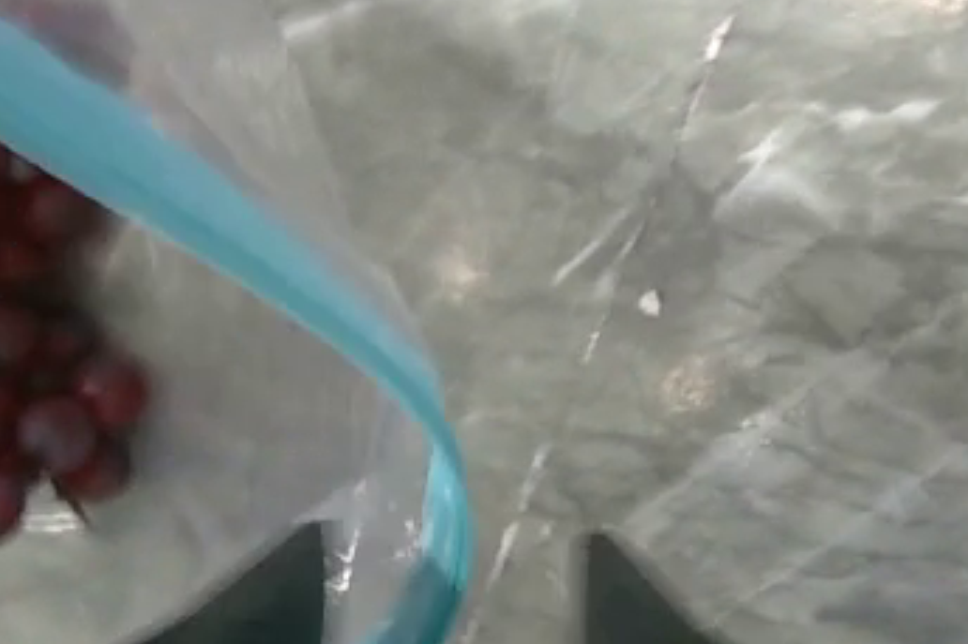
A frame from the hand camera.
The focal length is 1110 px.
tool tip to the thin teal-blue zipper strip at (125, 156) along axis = 15.6cm
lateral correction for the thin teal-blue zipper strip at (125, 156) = left 9.1cm
